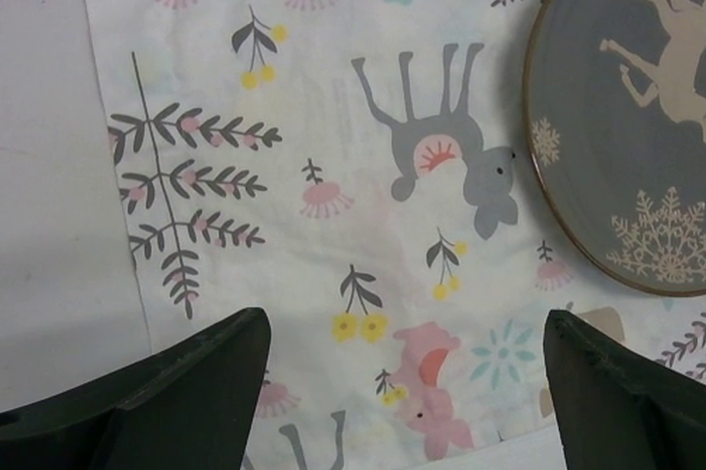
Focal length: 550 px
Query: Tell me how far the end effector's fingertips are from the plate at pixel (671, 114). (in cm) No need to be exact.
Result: 25
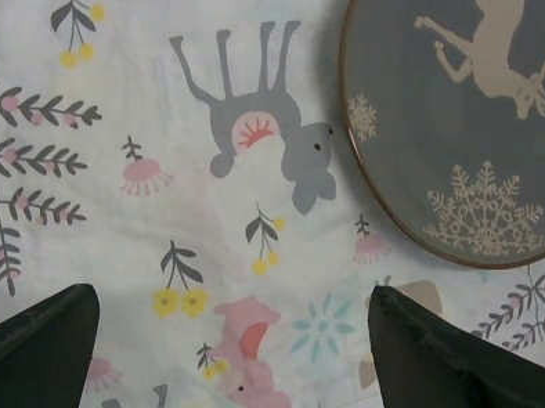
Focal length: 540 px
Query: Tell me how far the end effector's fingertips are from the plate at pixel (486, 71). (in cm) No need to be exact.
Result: 26
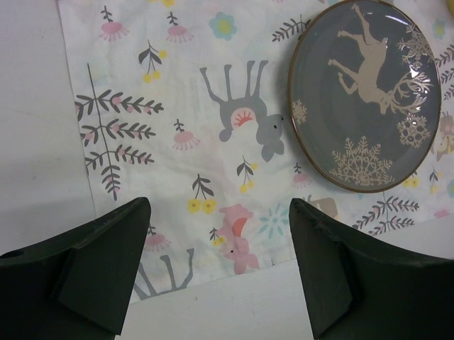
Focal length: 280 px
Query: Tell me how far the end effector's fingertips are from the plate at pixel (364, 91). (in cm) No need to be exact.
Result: 26
